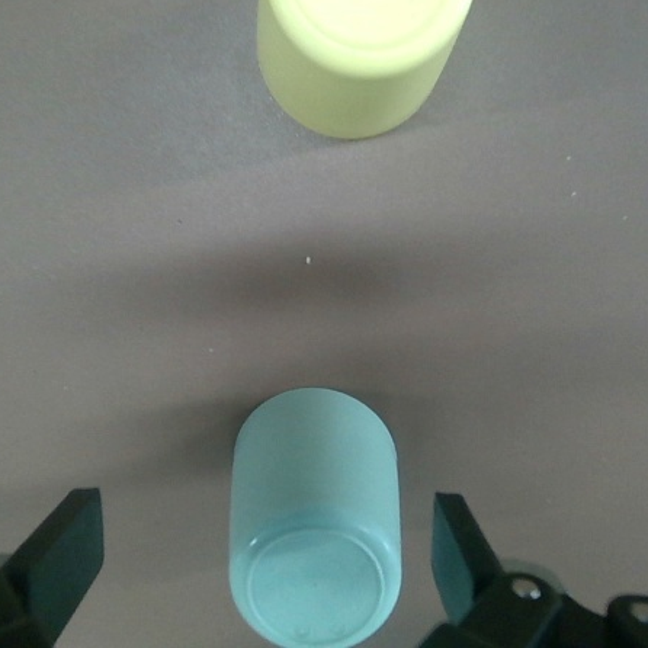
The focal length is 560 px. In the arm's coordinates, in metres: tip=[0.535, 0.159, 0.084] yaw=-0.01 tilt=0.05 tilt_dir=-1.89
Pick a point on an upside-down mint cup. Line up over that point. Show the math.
Upside-down mint cup: pixel (313, 519)
Spot straight below the gripper: (283, 430)
Offset right in the image ≈ 0.011 m
Offset up in the image ≈ -0.012 m
Image right, in the arm's axes = (cos(yaw), sin(yaw)) = (cos(-0.01), sin(-0.01)) = (1.000, -0.010)
Image up, in the arm's axes = (-sin(yaw), cos(yaw)) = (0.010, 1.000)
Move = offset right * image right + offset up * image up = 0.011 * (1.000, -0.010) + (-0.012) * (0.010, 1.000) = (0.011, -0.012) m
Goal = tip + move = (0.535, 0.159) + (0.011, -0.012) = (0.546, 0.147) m
Length of the move = sqrt(0.011^2 + (-0.012)^2) = 0.016 m
Lined up before the move (within 0.02 m)? 0.016 < 0.02, so yes
